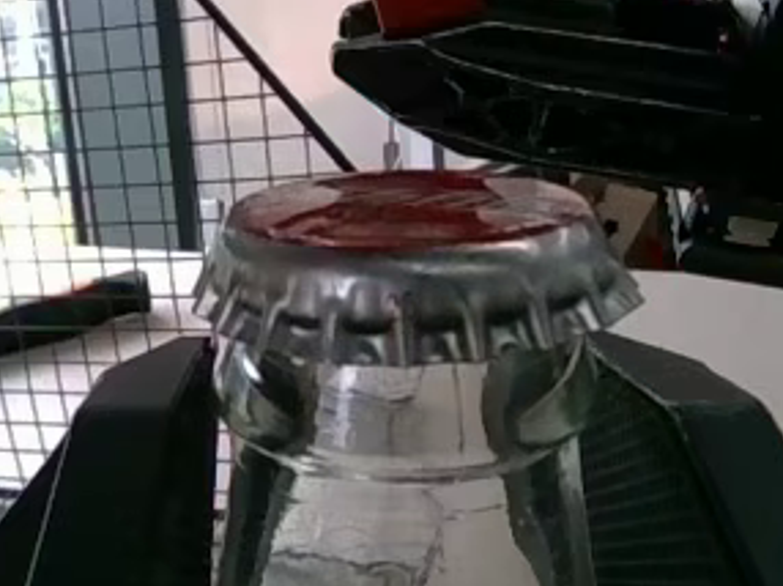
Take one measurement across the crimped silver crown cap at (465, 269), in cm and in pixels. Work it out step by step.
Real size ≈ 3.2 cm
Endpoints: (203, 269), (622, 269)
Size in pixels = 622 − 203 = 419 px
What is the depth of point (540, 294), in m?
0.08
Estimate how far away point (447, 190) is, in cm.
9.4
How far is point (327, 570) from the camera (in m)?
0.08
